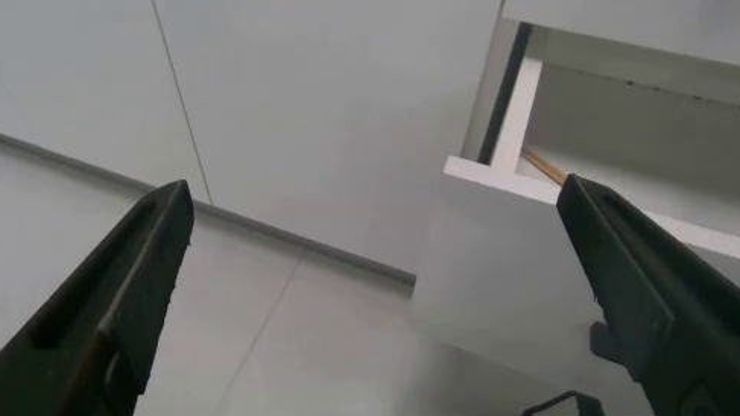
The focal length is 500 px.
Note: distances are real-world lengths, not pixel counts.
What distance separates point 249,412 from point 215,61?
0.498 meters

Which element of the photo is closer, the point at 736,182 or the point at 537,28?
the point at 537,28

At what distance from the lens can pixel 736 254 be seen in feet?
0.982

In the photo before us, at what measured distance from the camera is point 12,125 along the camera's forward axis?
0.865m

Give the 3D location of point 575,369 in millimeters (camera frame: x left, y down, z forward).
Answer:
(-169, 135, 429)

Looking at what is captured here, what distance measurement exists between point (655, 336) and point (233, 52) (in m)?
0.572

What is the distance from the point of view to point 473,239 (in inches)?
14.10

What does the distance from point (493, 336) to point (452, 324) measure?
0.035m

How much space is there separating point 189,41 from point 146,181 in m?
0.338

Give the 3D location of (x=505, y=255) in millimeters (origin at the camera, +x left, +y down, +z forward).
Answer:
(-93, 33, 358)

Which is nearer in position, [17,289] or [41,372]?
[41,372]

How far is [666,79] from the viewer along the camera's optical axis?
667mm

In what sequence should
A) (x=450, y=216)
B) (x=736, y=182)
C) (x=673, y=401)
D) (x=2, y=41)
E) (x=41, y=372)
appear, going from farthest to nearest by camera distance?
1. (x=2, y=41)
2. (x=736, y=182)
3. (x=450, y=216)
4. (x=673, y=401)
5. (x=41, y=372)

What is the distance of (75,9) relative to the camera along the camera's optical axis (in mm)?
621

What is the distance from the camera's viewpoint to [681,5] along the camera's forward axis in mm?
406

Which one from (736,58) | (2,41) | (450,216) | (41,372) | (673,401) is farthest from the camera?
(2,41)

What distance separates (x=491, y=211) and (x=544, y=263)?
5.6 centimetres

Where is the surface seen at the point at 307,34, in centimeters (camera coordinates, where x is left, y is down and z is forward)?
(6.9, -18.6, 53.5)

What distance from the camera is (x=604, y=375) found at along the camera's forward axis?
42.0cm

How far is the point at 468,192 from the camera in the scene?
32.8 cm

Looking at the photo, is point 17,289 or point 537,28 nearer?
point 537,28

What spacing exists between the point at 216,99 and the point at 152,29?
110 millimetres

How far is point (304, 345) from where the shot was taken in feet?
2.625
